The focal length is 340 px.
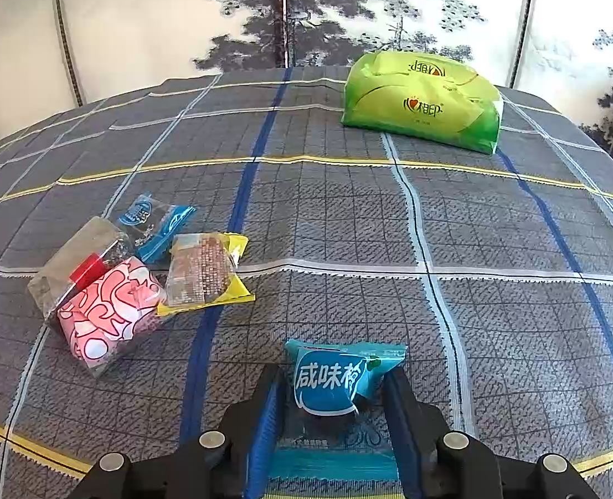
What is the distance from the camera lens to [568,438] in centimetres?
9.5

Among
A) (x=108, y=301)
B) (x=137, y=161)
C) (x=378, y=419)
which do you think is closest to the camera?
(x=378, y=419)

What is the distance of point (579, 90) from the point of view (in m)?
0.574

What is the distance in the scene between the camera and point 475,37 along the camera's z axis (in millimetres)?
538

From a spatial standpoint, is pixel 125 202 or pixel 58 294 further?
pixel 125 202

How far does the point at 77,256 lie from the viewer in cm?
14.7

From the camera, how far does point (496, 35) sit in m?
0.528

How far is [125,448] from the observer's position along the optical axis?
0.105m

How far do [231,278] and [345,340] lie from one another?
55 millimetres

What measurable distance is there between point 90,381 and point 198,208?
0.411ft

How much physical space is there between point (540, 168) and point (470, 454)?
284mm

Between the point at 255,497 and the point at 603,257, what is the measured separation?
0.249 meters

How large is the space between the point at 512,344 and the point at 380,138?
0.657 ft

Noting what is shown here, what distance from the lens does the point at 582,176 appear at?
0.818ft

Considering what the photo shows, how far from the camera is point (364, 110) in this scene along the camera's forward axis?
0.880 ft

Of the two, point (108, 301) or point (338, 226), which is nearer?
point (108, 301)

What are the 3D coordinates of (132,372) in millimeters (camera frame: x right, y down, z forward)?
(-78, 52, 129)

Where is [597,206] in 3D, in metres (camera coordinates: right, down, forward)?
(0.246, -0.046, 0.212)

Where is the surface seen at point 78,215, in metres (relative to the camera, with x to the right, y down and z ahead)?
(-0.176, -0.031, 0.220)

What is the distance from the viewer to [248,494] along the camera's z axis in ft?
0.197

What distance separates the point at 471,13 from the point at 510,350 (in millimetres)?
683

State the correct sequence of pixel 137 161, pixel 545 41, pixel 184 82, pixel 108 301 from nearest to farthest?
pixel 108 301 → pixel 137 161 → pixel 184 82 → pixel 545 41
